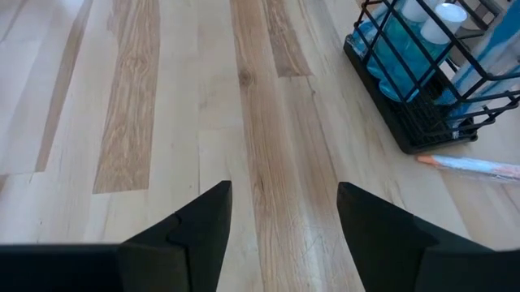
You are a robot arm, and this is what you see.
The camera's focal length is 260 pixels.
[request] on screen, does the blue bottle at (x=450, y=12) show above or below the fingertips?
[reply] above
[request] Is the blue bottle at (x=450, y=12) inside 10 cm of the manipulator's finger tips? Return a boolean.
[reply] false
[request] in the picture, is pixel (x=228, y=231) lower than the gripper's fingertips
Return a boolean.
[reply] true
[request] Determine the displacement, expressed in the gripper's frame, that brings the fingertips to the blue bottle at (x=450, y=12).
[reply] right: 13.0 cm / up: 8.1 cm / forward: 12.0 cm
